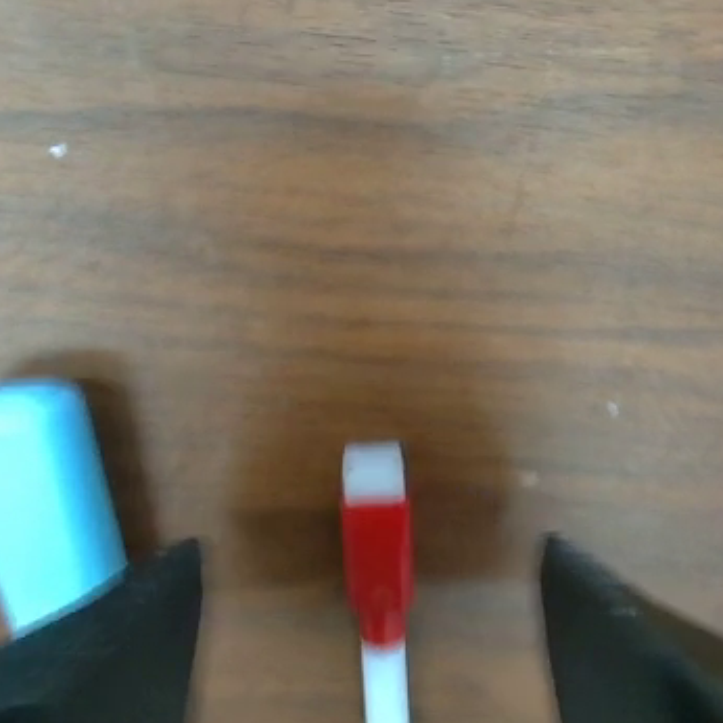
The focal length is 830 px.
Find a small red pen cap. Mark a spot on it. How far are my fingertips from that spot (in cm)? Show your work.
Where the fingertips would meet: pixel (368, 557), depth ≈ 14.9 cm
Small red pen cap: pixel (375, 506), depth ≈ 15.2 cm
Forward = object depth − fingertip depth = 15.2 − 14.9 = 0.3 cm
Right of the fingertips ≈ 0.1 cm
Down from the fingertips ≈ -0.9 cm
Total distance = √(forward² + right² + down²) = √(0.3² + 0.1² + (-0.9)²) = 1.0 cm
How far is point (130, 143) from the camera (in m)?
0.14
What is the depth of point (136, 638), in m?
0.11
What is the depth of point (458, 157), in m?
0.15
